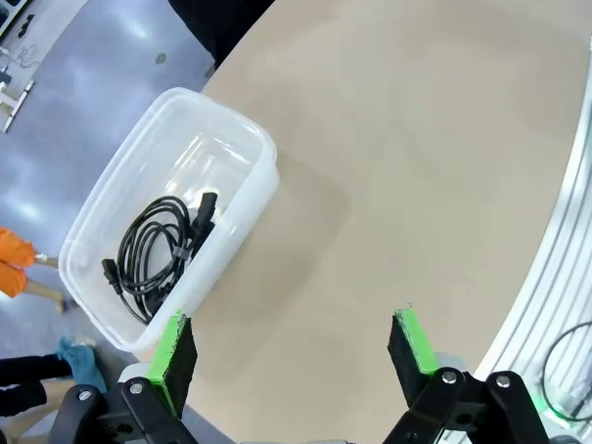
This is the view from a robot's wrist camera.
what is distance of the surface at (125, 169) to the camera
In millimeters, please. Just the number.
475
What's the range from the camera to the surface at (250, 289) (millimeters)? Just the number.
486
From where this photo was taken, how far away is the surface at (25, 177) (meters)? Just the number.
1.972
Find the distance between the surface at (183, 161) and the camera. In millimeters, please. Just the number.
545
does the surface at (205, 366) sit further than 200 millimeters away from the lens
yes
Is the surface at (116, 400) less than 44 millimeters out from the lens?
no
